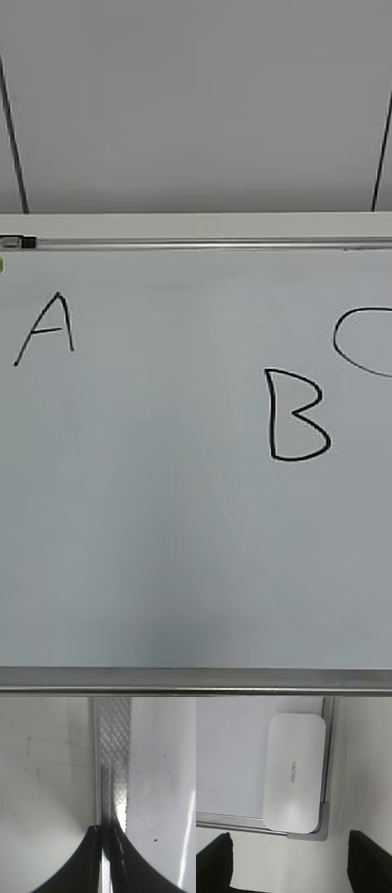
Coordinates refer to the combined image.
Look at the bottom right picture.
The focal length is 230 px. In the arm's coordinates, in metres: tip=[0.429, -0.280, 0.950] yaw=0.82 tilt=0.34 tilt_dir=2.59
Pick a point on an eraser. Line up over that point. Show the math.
Eraser: at (293, 773)
Spot straight below the gripper: (295, 811)
Gap right in the picture ~ -0.003 m
Gap up in the picture ~ 0.043 m
Picture right, in the arm's axes = (cos(yaw), sin(yaw)) = (cos(0.82), sin(0.82)) = (0.682, 0.731)
Picture up, in the arm's axes = (-sin(yaw), cos(yaw)) = (-0.731, 0.682)
Move = gap right * picture right + gap up * picture up = -0.003 * (0.682, 0.731) + 0.043 * (-0.731, 0.682) = (-0.033, 0.027) m
New position = tip + move = (0.429, -0.280) + (-0.033, 0.027) = (0.396, -0.253) m
Length of the move = sqrt((-0.033)**2 + 0.027**2) = 0.043 m
Already lined up (within 0.02 m)? 0.043 >= 0.02, so no
